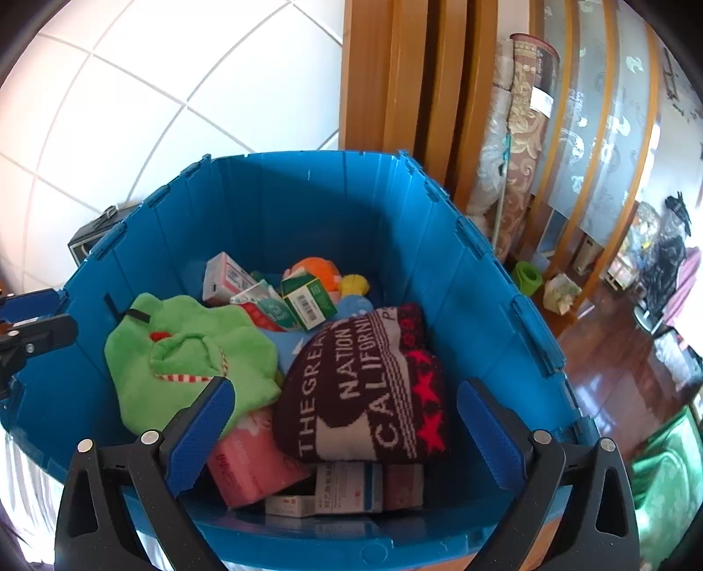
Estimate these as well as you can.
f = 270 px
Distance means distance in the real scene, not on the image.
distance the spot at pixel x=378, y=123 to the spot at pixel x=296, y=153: 0.334 meters
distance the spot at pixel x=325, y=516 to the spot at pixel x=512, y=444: 0.199 meters
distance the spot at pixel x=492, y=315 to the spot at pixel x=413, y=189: 0.245 meters
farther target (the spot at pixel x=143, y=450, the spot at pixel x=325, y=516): the spot at pixel x=325, y=516
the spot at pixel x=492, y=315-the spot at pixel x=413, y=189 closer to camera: the spot at pixel x=492, y=315
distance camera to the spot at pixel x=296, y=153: 0.449 meters
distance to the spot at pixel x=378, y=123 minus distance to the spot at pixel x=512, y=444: 0.571 meters
